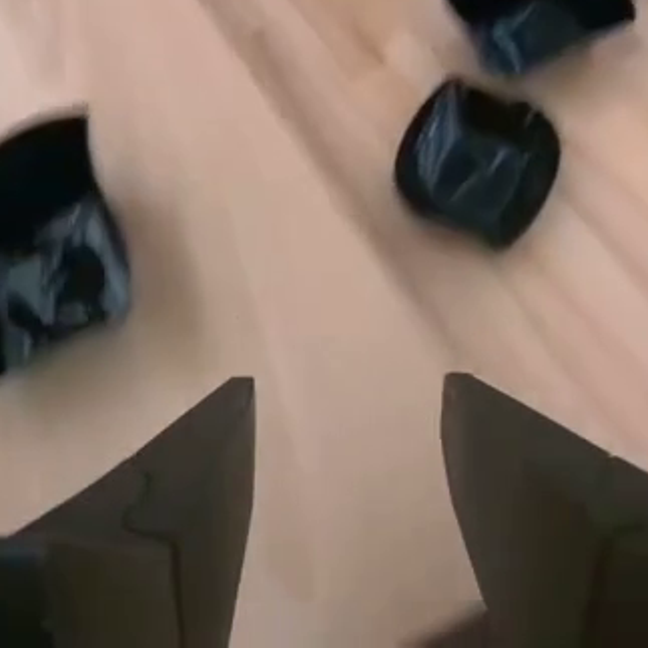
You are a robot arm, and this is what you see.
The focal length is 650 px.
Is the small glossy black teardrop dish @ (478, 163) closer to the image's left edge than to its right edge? no
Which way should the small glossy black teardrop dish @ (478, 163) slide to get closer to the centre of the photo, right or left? left
